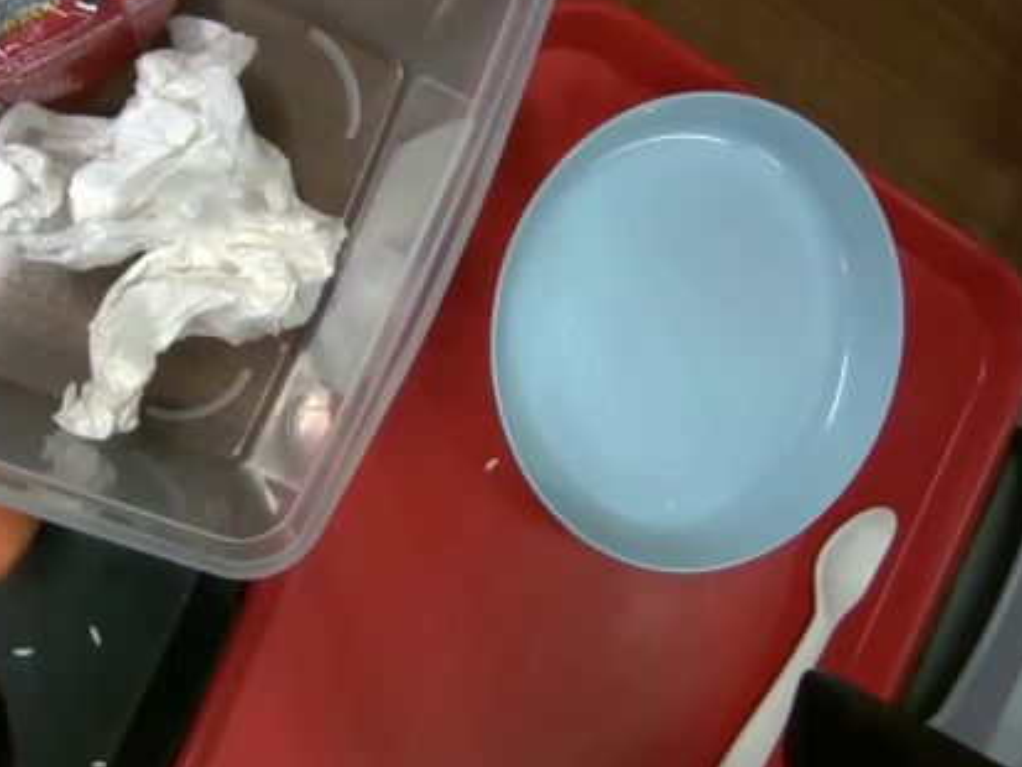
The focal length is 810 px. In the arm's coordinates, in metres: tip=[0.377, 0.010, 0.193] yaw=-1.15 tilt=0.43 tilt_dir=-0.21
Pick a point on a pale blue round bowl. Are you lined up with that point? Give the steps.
Pale blue round bowl: pixel (696, 322)
Going straight down, the gripper lands at: (286, 518)
Error right in the picture: about 0.180 m
Error up in the picture: about 0.052 m
Picture right, in the arm's axes = (cos(yaw), sin(yaw)) = (cos(-1.15), sin(-1.15)) = (0.408, -0.913)
Picture up, in the arm's axes = (-sin(yaw), cos(yaw)) = (0.913, 0.408)
Move = error right * picture right + error up * picture up = 0.180 * (0.408, -0.913) + 0.052 * (0.913, 0.408) = (0.121, -0.143) m
New position = tip + move = (0.377, 0.010) + (0.121, -0.143) = (0.498, -0.133) m
Distance to move = sqrt(0.121^2 + (-0.143)^2) = 0.187 m
Lined up (within 0.02 m)? 0.187 >= 0.02, so no
